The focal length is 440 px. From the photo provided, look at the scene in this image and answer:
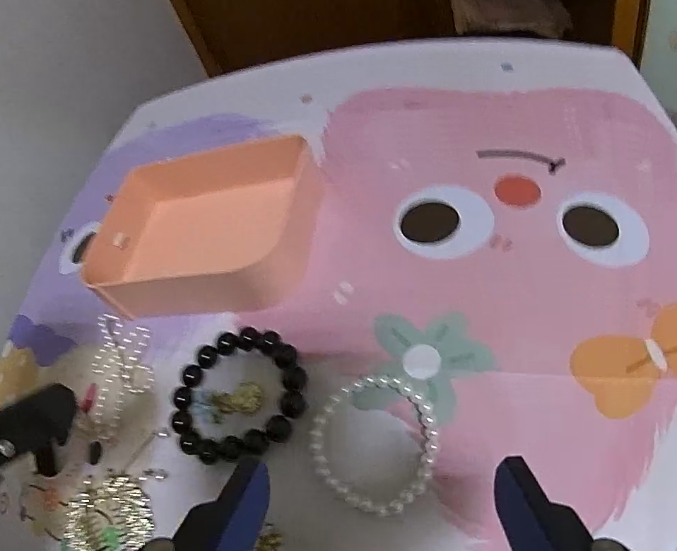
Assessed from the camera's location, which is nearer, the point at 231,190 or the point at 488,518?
the point at 488,518

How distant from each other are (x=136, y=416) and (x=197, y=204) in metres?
0.19

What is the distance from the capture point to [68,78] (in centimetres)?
90.0

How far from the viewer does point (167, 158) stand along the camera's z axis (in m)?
0.45

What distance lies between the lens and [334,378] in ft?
0.79

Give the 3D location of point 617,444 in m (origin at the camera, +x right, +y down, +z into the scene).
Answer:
(0.143, 0.082, 0.174)

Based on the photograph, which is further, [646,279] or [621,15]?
[621,15]

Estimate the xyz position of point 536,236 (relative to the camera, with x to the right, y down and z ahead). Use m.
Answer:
(0.128, -0.029, 0.263)

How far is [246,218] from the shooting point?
0.34 metres

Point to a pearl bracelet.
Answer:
[377,443]

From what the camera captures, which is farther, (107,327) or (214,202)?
(214,202)

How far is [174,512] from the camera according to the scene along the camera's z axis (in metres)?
0.22

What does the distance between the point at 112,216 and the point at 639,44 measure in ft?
3.04

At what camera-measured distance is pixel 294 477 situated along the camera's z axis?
21.2 centimetres

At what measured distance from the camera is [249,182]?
359mm

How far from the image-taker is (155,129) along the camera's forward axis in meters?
0.51

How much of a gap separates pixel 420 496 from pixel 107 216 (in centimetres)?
31.9

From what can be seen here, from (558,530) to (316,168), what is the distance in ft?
0.96
